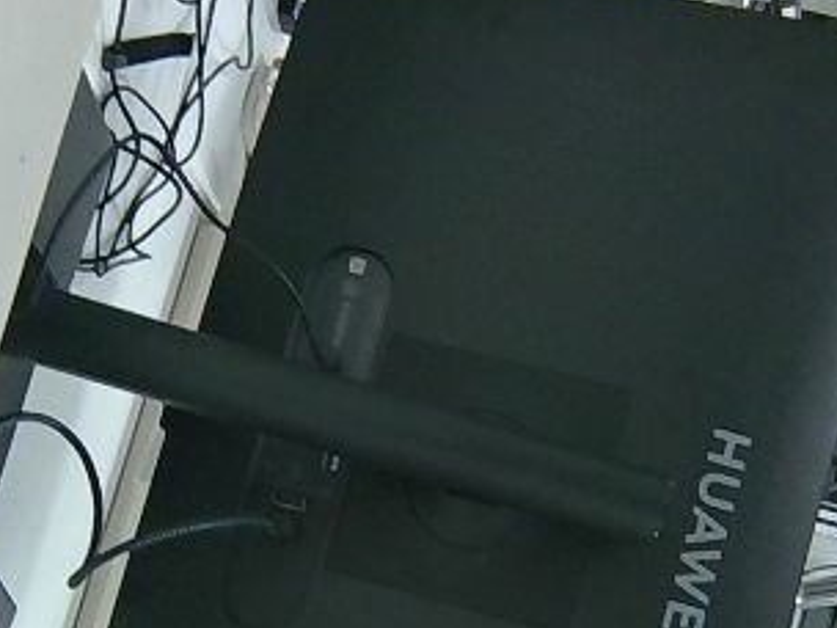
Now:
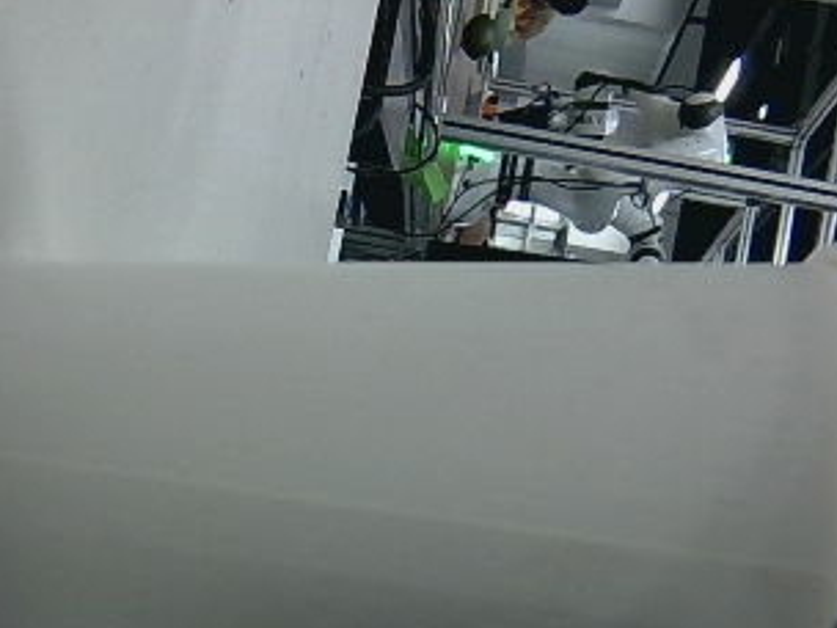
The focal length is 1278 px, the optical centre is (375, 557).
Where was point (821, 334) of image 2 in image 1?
out of view
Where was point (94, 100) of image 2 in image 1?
out of view
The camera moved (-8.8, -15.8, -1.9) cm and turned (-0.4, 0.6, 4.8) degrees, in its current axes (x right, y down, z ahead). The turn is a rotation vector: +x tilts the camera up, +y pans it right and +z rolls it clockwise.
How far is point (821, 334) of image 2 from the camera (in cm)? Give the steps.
Match in image 1: out of view, so can't triangulate
Depth by eye: about 12.5 cm
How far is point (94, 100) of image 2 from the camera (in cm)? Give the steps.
Match in image 1: out of view, so can't triangulate
Depth by eye: about 19.2 cm
